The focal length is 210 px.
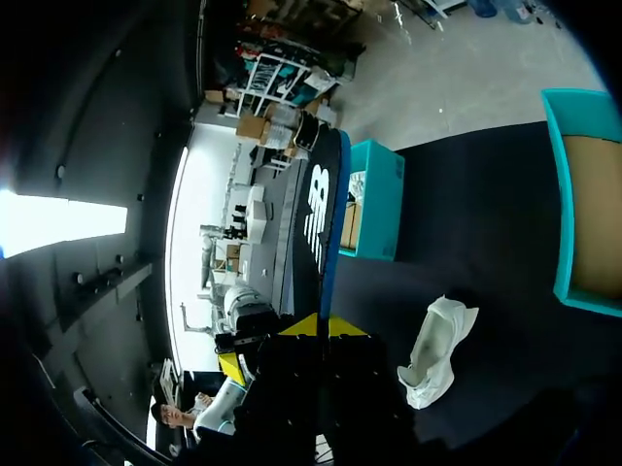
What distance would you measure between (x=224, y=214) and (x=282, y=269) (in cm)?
285.6

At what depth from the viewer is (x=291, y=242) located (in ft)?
4.36

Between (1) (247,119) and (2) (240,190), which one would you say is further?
(2) (240,190)

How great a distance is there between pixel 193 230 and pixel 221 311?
3104 millimetres

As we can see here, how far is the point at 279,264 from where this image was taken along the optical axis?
4.733 feet

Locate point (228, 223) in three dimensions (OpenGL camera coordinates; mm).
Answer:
(-1987, 320, -3924)

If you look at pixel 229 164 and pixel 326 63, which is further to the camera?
pixel 229 164

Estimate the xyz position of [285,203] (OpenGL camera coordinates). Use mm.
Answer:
(-294, 269, -1502)

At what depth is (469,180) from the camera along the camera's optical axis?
1.155ft

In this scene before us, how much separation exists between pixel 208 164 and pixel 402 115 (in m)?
4.15

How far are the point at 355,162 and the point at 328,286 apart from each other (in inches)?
22.58

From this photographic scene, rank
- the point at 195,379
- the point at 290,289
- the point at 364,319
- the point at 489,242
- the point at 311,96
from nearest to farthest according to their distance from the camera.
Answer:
1. the point at 489,242
2. the point at 364,319
3. the point at 290,289
4. the point at 195,379
5. the point at 311,96

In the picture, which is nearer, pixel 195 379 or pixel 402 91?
pixel 402 91

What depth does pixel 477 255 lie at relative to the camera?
328mm

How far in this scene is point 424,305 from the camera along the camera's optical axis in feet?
1.40

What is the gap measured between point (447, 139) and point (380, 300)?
1.569 feet

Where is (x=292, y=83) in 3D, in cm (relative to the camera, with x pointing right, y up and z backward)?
(-54.4, 263.0, -267.4)

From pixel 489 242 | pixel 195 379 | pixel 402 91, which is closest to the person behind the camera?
pixel 489 242

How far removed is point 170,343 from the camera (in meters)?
3.65

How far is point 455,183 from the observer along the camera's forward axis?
1.268 feet

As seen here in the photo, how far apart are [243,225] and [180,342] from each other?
3697 mm

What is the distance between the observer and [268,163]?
350.0 cm

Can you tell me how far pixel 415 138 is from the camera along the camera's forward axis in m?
1.39
